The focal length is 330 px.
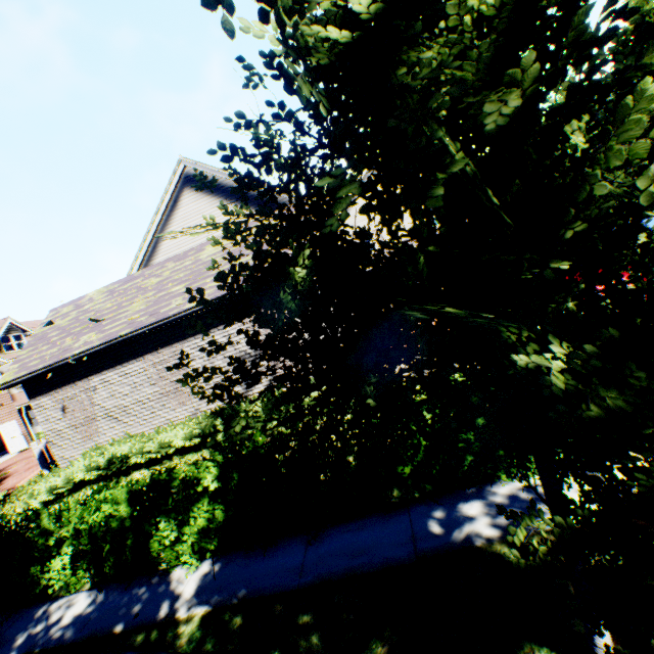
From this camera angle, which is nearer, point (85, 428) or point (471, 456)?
point (471, 456)

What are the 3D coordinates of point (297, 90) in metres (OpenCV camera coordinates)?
(-0.12, -1.00, 1.39)

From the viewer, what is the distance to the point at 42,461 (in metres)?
12.9

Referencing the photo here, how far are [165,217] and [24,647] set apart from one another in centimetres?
1630

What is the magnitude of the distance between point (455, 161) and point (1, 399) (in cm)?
3433

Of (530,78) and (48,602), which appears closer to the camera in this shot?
(530,78)

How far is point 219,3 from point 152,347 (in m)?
10.0

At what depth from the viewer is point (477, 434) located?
2158 mm

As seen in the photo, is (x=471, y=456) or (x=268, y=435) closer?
(x=471, y=456)

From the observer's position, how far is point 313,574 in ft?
15.8

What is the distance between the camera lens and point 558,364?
1766 mm

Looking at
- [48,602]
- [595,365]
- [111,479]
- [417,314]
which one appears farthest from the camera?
[111,479]

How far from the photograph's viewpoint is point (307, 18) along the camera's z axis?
5.95 ft

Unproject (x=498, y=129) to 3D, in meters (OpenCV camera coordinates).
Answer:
(0.76, -0.87, 1.44)

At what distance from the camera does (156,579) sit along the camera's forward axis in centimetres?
603

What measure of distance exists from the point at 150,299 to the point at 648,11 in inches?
449

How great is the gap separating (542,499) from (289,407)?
6522 millimetres

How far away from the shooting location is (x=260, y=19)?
138 cm

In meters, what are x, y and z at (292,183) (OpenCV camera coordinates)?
(-0.23, -0.98, 2.24)

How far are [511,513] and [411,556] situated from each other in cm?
331

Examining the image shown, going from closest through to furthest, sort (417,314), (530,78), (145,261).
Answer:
(417,314), (530,78), (145,261)

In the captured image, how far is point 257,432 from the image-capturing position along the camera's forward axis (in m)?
6.52

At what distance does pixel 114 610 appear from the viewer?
564cm
